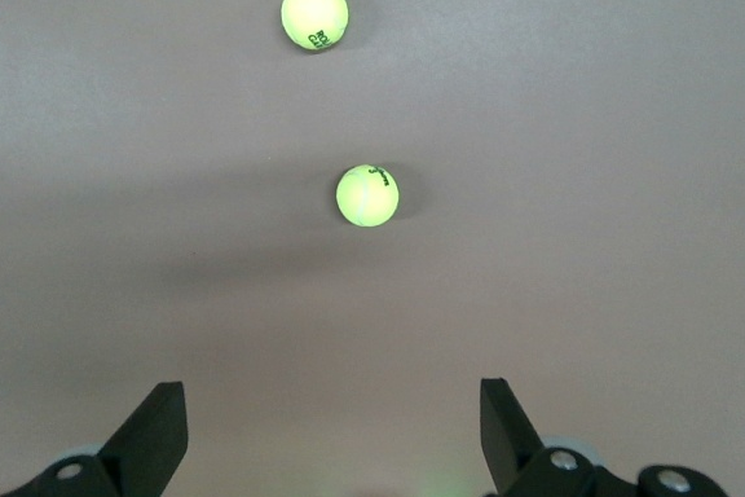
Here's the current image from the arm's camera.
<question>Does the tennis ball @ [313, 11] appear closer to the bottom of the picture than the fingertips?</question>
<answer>No</answer>
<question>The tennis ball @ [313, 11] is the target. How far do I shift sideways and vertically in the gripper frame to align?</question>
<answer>Left 36 millimetres and up 209 millimetres</answer>
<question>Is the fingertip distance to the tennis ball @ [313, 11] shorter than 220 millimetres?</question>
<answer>No</answer>
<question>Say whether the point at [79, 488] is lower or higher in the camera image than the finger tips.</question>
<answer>Lower</answer>
